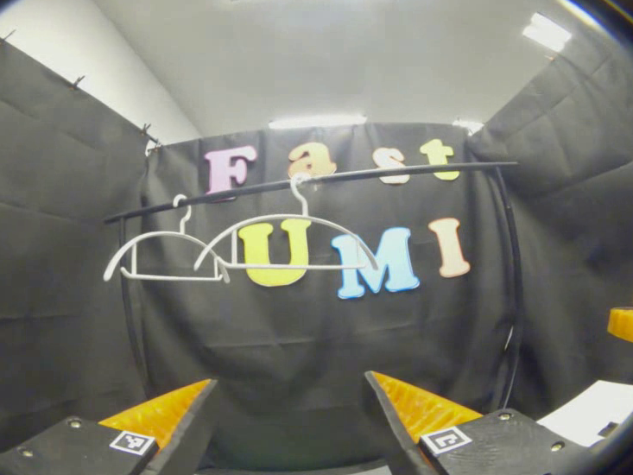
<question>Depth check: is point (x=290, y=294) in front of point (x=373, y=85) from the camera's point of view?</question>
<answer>Yes</answer>
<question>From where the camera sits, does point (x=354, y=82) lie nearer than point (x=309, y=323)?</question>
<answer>No</answer>
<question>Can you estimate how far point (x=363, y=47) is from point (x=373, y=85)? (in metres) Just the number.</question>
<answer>0.51</answer>
